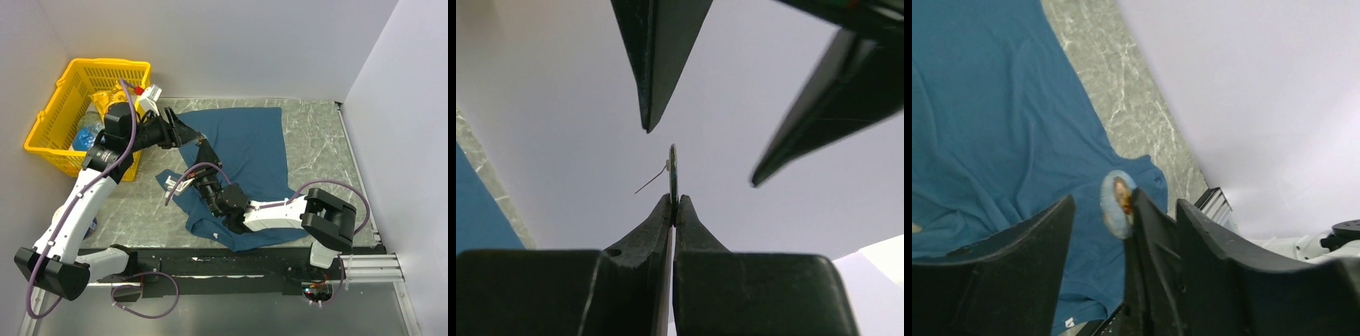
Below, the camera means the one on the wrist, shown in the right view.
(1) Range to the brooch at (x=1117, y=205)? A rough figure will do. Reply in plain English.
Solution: About 17 centimeters.
